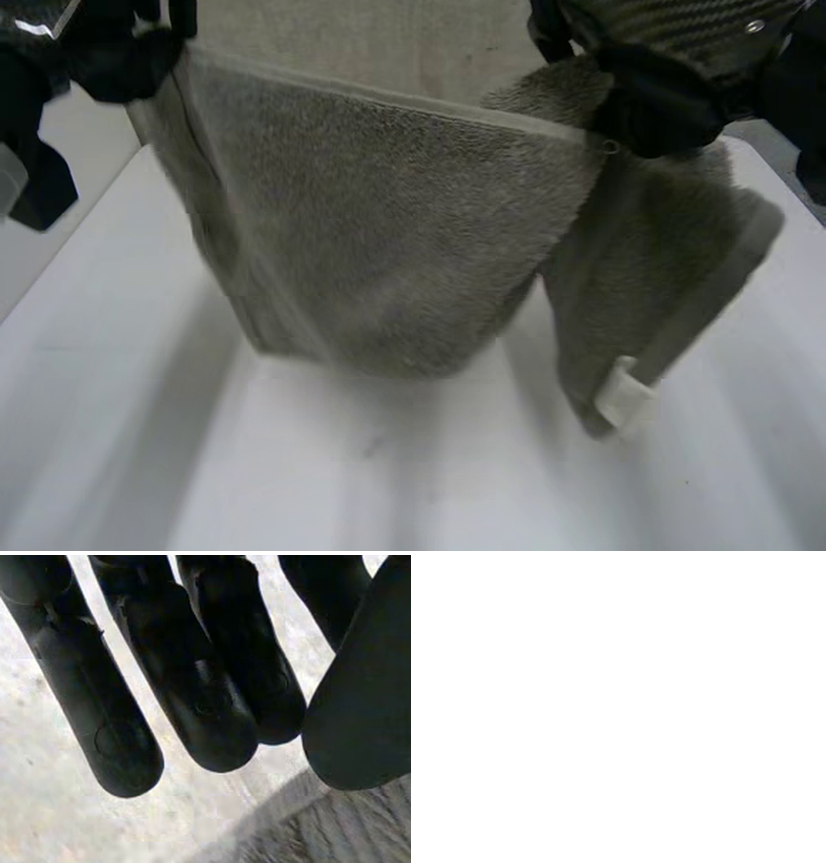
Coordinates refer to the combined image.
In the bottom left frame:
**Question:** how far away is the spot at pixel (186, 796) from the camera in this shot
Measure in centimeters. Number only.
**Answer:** 73.3

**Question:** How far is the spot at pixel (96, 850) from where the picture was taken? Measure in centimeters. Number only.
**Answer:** 69.5

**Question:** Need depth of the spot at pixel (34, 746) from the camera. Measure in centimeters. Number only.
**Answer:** 73.9

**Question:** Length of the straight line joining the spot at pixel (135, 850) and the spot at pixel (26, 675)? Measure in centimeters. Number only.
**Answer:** 27.1

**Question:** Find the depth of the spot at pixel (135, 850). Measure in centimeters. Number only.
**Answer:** 69.9

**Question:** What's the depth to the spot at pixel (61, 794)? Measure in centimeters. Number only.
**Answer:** 71.8

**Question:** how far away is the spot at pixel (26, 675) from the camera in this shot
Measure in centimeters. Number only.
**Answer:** 77.7

